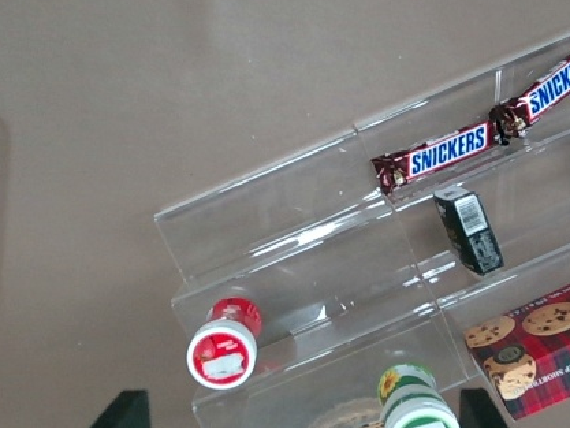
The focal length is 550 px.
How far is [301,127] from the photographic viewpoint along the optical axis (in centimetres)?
57.0

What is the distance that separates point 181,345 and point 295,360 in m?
0.161

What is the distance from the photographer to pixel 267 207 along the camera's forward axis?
22.85 inches

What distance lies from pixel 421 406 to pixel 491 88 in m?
0.361

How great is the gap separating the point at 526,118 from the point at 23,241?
52.3 centimetres

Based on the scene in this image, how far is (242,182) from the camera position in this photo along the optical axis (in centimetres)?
57.8

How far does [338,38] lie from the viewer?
21.88 inches

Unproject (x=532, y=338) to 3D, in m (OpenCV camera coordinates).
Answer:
(0.179, 0.090, 0.378)

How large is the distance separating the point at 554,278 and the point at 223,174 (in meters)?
0.340

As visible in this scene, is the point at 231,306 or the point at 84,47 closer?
the point at 231,306

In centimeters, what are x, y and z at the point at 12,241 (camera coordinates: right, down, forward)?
(-28.1, 2.8, 60.4)

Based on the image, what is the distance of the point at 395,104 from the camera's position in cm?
56.2

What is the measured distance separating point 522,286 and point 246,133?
1.019 feet

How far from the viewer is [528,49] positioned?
0.547m

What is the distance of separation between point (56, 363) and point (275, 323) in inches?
9.34

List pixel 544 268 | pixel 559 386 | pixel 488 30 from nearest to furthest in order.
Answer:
1. pixel 559 386
2. pixel 544 268
3. pixel 488 30

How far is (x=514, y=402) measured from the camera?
36.2 cm

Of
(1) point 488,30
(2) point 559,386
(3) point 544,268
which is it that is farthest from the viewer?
(1) point 488,30

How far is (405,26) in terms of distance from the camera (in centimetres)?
55.2

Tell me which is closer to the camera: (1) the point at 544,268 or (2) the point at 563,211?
(1) the point at 544,268

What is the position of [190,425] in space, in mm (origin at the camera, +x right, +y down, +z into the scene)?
(-103, 235, 622)

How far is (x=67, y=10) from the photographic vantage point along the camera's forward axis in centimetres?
56.9
